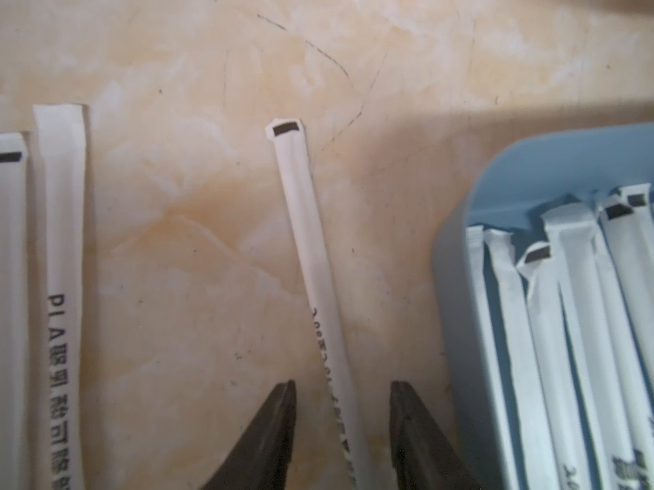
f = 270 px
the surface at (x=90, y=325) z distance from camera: 103 mm
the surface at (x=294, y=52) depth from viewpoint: 118 mm
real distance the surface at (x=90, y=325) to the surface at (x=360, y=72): 138 mm
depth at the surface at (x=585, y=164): 86 mm
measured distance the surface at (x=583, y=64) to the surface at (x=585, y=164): 70 mm
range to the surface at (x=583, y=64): 118 mm
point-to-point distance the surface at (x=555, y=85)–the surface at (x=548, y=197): 52 mm
